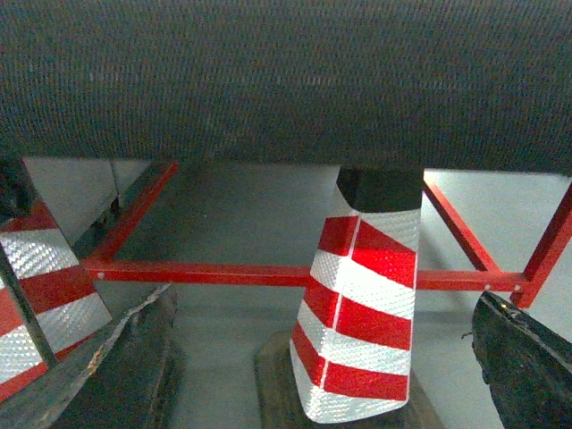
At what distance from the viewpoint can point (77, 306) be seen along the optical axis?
587 millimetres

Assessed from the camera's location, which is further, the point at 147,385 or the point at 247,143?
the point at 247,143

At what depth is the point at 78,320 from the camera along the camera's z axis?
0.585 meters

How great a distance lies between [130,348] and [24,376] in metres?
0.538

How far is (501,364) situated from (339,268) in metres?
0.457

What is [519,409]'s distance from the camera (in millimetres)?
80

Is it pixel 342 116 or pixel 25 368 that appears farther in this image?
pixel 25 368

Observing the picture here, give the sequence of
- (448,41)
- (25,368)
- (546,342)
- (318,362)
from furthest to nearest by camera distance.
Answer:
(318,362) → (25,368) → (448,41) → (546,342)

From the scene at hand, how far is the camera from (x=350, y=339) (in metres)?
0.587

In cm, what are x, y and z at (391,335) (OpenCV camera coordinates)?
(16.1, 18.9, 60.3)

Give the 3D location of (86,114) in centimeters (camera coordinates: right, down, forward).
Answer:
(-6.5, -3.4, 11.2)

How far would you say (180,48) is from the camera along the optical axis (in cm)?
10.1

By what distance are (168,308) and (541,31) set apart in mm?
130

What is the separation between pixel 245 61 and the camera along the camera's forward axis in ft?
0.334

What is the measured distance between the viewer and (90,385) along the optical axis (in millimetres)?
65

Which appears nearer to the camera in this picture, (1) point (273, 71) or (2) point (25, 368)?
(1) point (273, 71)

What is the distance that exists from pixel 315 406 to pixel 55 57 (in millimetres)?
669

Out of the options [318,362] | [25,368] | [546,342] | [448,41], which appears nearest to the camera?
[546,342]

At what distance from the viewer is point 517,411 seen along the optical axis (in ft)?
0.266

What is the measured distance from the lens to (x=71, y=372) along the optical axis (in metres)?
0.066

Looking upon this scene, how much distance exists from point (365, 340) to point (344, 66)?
557 millimetres

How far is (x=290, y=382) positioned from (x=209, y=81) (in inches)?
31.69

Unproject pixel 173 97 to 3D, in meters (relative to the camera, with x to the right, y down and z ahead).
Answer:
(-0.036, -0.037, 0.107)
